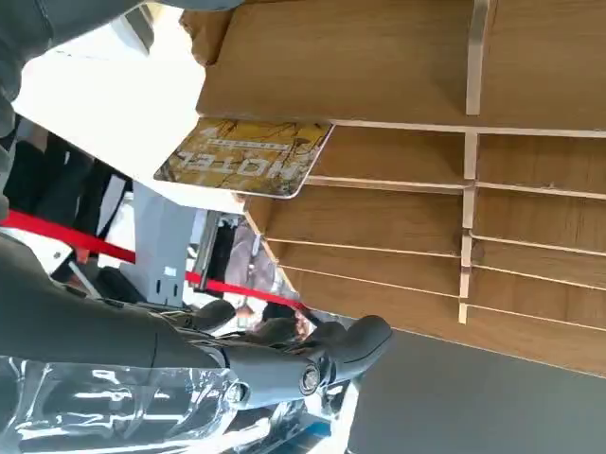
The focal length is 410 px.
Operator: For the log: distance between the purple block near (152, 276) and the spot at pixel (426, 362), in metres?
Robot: Not in this picture.
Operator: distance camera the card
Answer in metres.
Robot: Approximately 0.135 m.
